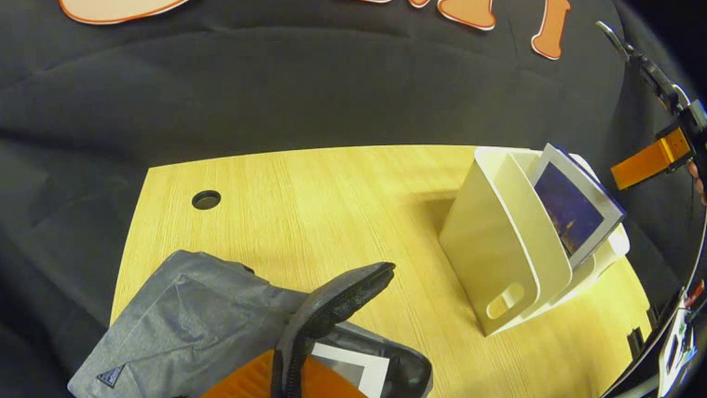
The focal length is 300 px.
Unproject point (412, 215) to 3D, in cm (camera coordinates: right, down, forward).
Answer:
(12.2, 3.6, 60.5)

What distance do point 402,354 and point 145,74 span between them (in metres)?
0.69

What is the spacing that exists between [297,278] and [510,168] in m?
0.41

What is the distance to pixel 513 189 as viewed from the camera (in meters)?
0.46

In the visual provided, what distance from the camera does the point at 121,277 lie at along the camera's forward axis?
1.237 feet

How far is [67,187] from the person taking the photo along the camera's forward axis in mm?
492

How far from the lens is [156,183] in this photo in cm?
57.4

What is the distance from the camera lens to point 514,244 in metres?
0.36

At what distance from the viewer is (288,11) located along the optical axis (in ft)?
1.46

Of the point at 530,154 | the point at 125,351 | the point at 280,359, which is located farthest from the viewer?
the point at 530,154

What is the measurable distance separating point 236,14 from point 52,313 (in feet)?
2.91

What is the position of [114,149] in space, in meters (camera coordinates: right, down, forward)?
(-0.523, -0.149, 0.504)

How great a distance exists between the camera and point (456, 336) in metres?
0.40

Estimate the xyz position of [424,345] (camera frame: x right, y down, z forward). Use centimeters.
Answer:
(11.8, 23.7, 38.7)

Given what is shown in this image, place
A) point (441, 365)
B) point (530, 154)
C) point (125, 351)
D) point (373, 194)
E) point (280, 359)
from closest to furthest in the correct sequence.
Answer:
point (280, 359), point (125, 351), point (441, 365), point (530, 154), point (373, 194)

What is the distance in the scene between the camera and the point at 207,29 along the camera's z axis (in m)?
0.41

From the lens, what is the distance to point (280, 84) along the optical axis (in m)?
0.57

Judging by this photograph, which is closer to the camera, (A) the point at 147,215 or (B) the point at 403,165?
(A) the point at 147,215

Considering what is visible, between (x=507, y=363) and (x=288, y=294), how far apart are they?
38.6 centimetres

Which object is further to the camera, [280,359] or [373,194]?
[373,194]

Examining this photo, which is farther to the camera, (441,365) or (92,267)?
(92,267)

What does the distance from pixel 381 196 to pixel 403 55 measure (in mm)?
374

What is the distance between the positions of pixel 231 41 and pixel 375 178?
0.45m
